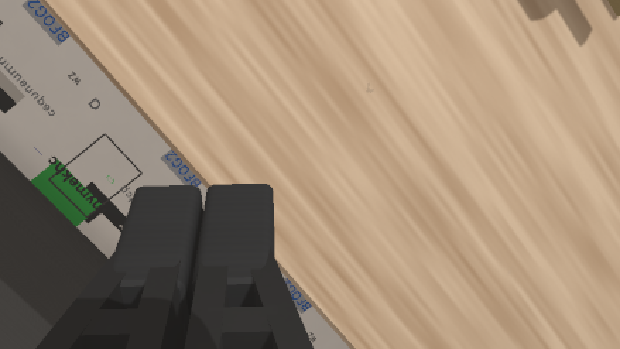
For the fingers to line up with the point at (307, 235), the hand should shift 21 mm to the right.
For the fingers to line up with the point at (336, 171), the hand should shift 30 mm to the right.
In the camera picture, the jaws need to travel toward the point at (307, 235) by going down.
